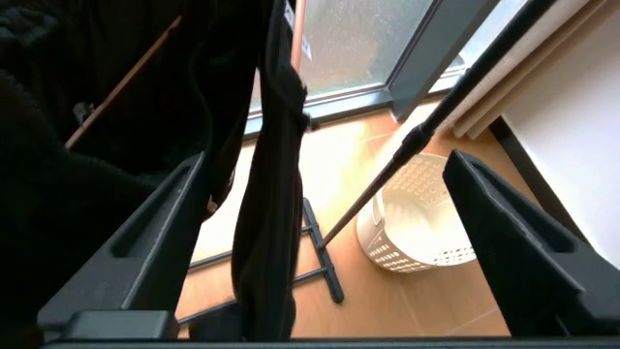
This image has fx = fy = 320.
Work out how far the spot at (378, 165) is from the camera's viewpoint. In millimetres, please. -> 1460
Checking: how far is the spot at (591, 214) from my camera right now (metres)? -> 1.357
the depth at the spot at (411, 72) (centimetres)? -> 139.7
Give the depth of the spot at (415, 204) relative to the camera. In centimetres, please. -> 131.8
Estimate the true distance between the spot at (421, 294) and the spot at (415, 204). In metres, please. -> 0.355
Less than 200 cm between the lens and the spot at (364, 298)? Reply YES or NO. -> YES
